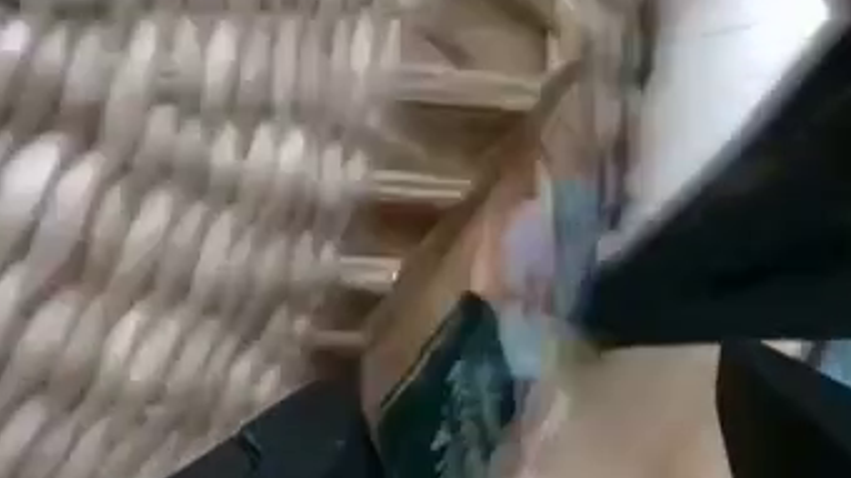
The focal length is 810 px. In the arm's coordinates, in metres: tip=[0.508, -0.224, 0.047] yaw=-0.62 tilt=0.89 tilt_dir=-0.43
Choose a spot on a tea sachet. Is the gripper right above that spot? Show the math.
Tea sachet: pixel (451, 416)
Going straight down, the gripper lands at: (496, 354)
Error right in the image ≈ -0.010 m
Error up in the image ≈ -0.007 m
Image right, in the arm's axes = (cos(yaw), sin(yaw)) = (cos(-0.62), sin(-0.62)) = (0.814, -0.581)
Image up, in the arm's axes = (-sin(yaw), cos(yaw)) = (0.581, 0.814)
Move = error right * image right + error up * image up = -0.010 * (0.814, -0.581) + (-0.007) * (0.581, 0.814) = (-0.012, 0.000) m
Target = tip + move = (0.508, -0.224) + (-0.012, 0.000) = (0.496, -0.224) m
Distance to move = sqrt((-0.012)^2 + 0.000^2) = 0.012 m
Lined up (within 0.02 m)? 0.012 < 0.02, so yes
